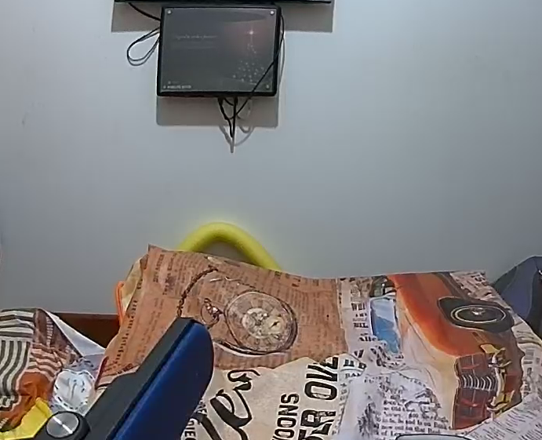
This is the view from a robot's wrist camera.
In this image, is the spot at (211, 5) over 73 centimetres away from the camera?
Yes
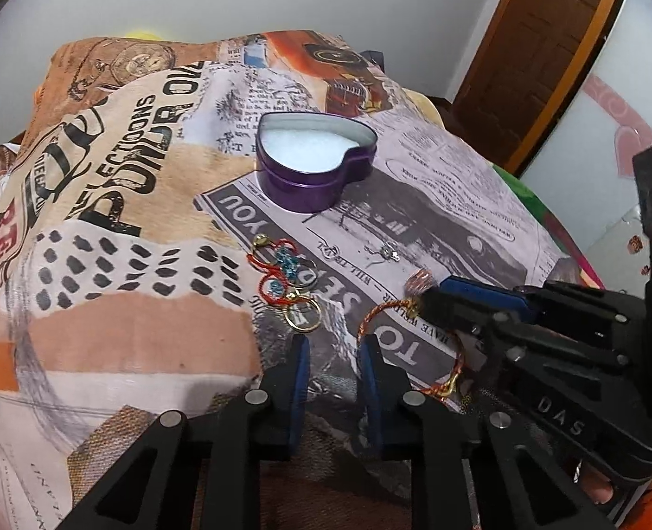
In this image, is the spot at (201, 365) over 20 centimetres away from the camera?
No
